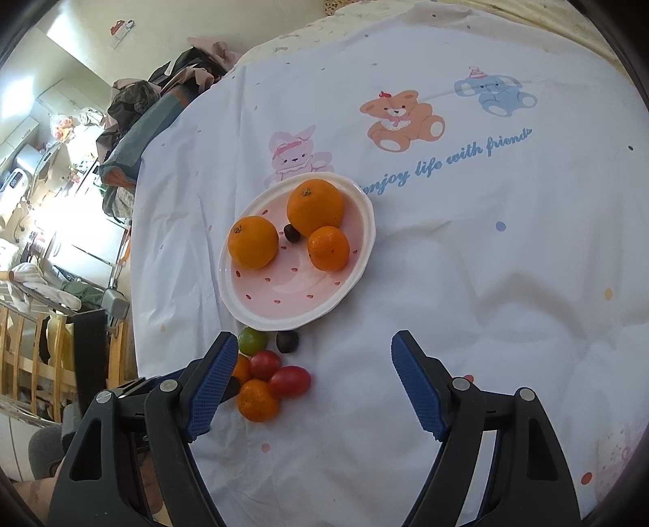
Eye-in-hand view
Considering only the image's vertical axis, the way the green grape at 251,340 lies from the dark grape at 291,234 is down.
the on-screen vertical direction for getting the small mandarin to the green grape at 251,340 is down
the location of the small mandarin at 328,248 relative to the pink plate at 296,300, in camera left/right, up/down, forward/back: 3.2 cm right, 5.2 cm up and 3.3 cm back
